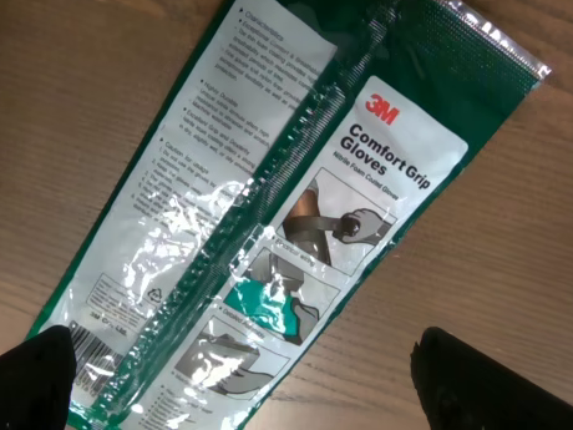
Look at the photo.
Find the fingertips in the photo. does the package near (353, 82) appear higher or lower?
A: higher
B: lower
A
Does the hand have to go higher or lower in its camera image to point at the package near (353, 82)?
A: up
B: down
A
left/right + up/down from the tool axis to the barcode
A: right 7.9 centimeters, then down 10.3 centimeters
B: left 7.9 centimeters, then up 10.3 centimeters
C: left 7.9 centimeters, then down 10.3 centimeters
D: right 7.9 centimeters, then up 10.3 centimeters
C
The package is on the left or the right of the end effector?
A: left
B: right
B
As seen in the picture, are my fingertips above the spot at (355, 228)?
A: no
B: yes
A
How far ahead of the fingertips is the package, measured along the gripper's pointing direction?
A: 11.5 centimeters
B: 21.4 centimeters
A
